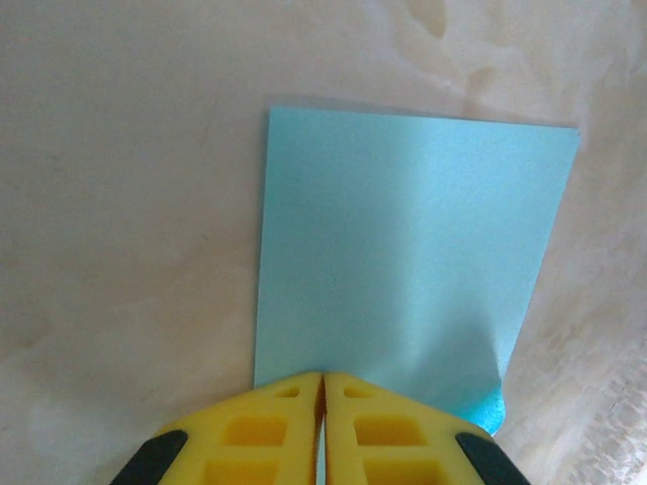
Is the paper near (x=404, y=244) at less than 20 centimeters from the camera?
yes
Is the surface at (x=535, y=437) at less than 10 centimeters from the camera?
no
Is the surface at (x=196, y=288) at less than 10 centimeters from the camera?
yes
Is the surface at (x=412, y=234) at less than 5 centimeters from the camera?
no
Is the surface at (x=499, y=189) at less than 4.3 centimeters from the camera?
no
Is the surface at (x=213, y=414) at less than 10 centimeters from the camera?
yes
